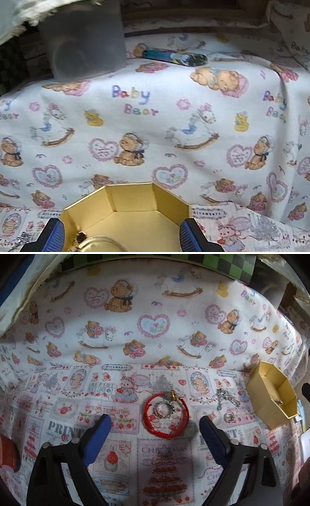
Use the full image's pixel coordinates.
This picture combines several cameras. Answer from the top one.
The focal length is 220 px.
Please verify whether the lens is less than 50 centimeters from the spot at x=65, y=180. Yes.
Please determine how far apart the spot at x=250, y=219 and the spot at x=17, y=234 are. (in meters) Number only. 0.260
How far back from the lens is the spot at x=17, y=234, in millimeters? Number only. 196
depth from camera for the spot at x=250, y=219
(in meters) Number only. 0.202
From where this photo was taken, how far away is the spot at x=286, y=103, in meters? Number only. 0.175
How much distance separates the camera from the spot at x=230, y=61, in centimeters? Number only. 18.5
